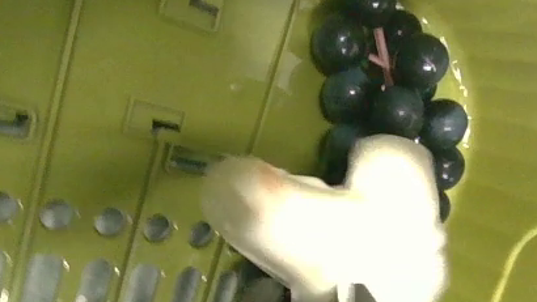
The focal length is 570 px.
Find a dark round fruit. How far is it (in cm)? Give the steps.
Position in the image: (421, 55)
Opposite edges: (421, 33), (421, 88)
Size in pixels = 88 - 33 = 55 px
True size ≈ 2.0 cm
Depth = focal length * true size / size in pixels = 570 * 2.0 / 55 = 20.7 cm
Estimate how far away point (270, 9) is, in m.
0.19
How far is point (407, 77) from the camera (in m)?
0.20
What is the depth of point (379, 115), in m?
0.20
